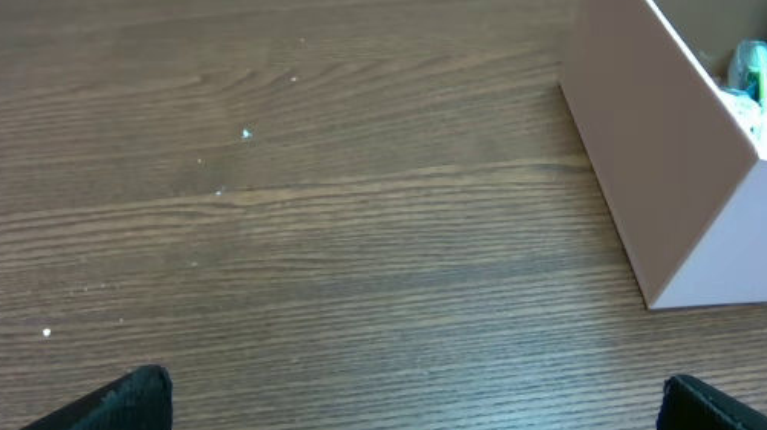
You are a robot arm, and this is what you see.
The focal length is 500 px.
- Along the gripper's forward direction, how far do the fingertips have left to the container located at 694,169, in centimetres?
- 11.7 centimetres
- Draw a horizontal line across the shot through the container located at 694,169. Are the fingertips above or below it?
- Below
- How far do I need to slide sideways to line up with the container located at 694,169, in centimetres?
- Right by 11.2 centimetres
